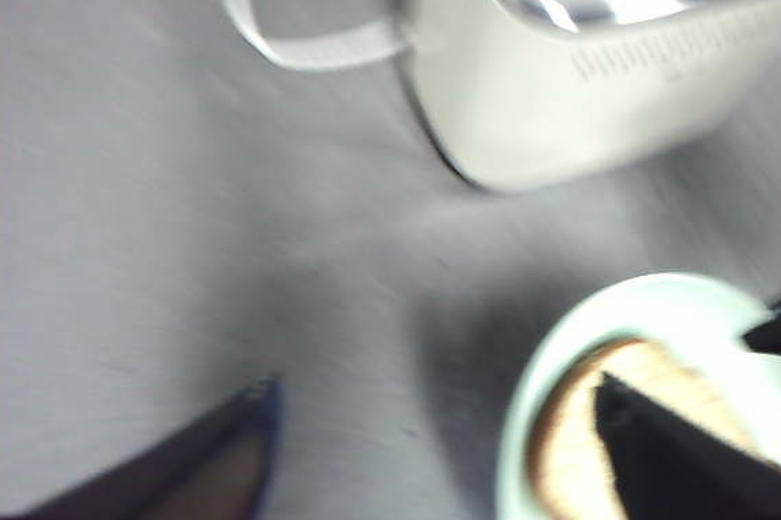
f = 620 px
Shift the hand to face the bread: how much over and up or down, in centimetres? Answer in a sentence.
Answer:
5.3 cm to the right and 9.1 cm down should do it.
How much approach distance remains between the fingertips and the bread, in centimetres? Tell me briefly.
Answer:
9.2 cm from the fingertips.
Which horizontal and vertical shift centers the end effector on the toaster, in centimetres? Reply in plain English.
Answer:
7.0 cm to the right and 6.0 cm up, then it's aligned.
Right or left: which way to slide the gripper toward the plate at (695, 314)? Tell me briefly.
Answer:
From what I can see, right.
